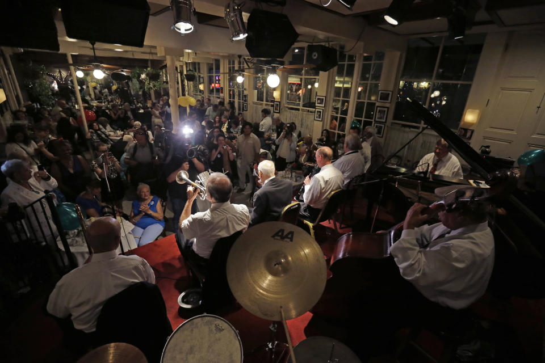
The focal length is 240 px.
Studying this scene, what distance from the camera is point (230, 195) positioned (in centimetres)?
236

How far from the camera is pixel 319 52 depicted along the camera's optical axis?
500cm

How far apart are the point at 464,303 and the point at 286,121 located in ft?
31.1

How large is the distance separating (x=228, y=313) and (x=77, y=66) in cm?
918

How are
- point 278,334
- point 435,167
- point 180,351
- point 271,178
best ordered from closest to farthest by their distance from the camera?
point 180,351 < point 278,334 < point 271,178 < point 435,167

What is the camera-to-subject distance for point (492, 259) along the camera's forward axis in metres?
1.60

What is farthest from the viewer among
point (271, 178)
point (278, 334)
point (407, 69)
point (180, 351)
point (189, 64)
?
point (189, 64)

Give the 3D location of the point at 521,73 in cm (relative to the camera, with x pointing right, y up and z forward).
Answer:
(527, 229, 515)

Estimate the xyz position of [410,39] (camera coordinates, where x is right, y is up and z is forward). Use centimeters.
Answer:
(385, 396, 680)

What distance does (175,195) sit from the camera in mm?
3537

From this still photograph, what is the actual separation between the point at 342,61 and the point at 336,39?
197cm

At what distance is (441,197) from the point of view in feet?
6.15

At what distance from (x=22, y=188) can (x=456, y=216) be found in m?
4.36

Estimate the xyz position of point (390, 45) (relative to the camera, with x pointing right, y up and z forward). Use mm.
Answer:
(3128, 3625, 6461)

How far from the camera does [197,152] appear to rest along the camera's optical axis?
423 cm

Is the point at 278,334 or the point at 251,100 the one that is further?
the point at 251,100

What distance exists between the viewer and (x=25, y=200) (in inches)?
112

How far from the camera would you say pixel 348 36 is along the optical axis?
5273 millimetres

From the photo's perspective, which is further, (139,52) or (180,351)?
(139,52)

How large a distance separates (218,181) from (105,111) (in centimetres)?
972

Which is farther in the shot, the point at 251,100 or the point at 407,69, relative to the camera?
the point at 251,100

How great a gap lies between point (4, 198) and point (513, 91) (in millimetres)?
8902

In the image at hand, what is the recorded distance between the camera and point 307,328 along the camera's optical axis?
8.02ft
